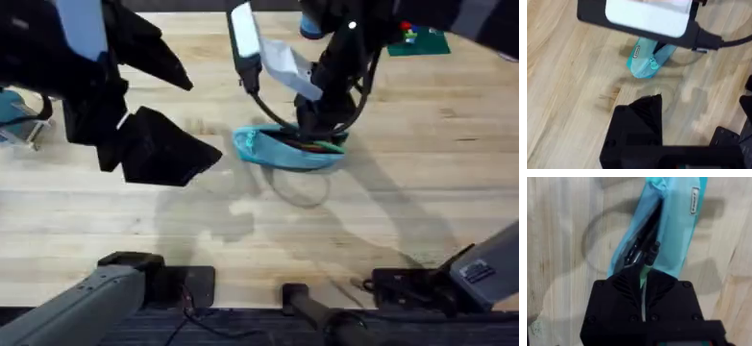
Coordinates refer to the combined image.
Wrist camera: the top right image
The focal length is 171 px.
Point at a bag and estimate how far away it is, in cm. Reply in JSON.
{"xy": [647, 57], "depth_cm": 39.2}
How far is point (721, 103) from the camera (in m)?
0.486
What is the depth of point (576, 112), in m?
0.457
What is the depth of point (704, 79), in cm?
48.5
